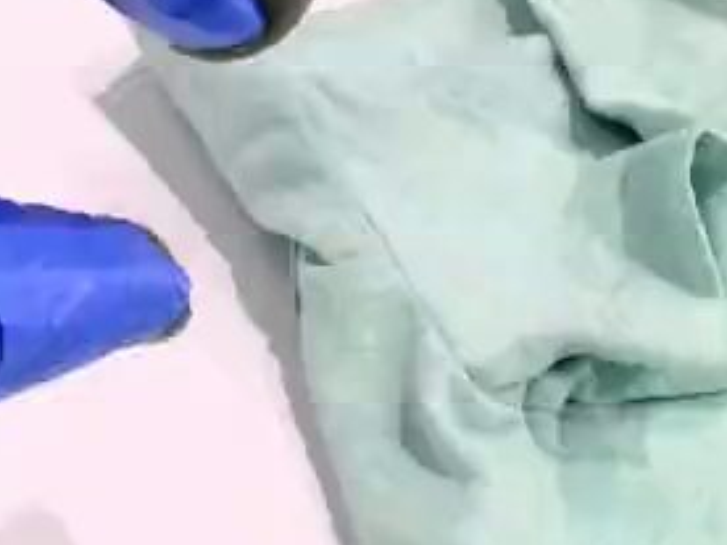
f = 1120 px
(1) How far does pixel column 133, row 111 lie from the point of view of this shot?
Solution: 240 mm
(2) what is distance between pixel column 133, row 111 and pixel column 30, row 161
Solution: 28 mm
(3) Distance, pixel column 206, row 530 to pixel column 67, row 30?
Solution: 150 mm
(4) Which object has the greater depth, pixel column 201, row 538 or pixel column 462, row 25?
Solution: pixel column 462, row 25
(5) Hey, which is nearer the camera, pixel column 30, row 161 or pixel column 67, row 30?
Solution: pixel column 30, row 161
